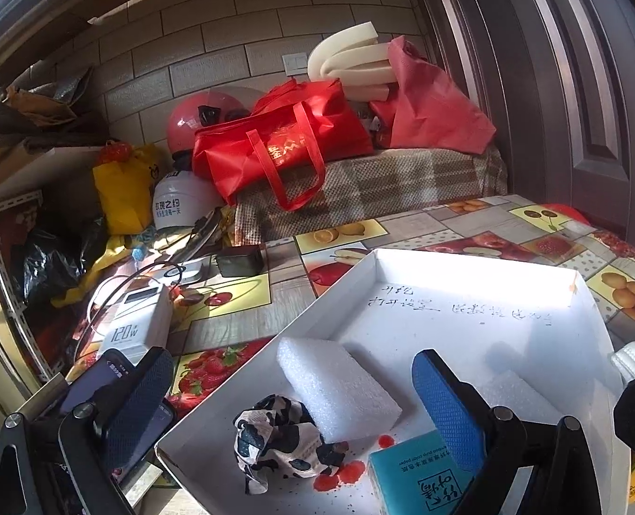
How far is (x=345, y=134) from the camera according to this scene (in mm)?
617

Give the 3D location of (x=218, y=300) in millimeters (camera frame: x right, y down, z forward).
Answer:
(-133, 58, 370)

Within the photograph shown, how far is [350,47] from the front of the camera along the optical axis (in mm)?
600

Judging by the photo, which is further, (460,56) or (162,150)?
(162,150)

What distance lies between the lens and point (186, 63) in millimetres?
757

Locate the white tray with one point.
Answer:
(474, 267)

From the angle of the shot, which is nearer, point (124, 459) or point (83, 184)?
point (124, 459)

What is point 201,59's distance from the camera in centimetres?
76.4

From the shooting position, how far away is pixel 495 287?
26.7 centimetres

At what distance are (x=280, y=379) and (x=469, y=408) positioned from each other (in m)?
0.157

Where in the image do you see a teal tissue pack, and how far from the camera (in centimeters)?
(423, 491), 9.1 centimeters

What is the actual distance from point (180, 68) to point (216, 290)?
854 millimetres

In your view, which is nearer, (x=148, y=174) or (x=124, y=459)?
(x=124, y=459)

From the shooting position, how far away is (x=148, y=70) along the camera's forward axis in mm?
734

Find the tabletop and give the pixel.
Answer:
(432, 227)

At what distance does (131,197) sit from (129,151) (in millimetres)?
130

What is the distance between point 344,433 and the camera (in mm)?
134

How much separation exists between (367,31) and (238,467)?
2.796ft

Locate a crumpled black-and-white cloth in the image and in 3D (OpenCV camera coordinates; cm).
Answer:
[282, 442], at (-1.6, 9.4, 12.5)

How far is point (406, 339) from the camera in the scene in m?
0.239

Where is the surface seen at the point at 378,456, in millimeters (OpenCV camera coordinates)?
(33, 98, 116)
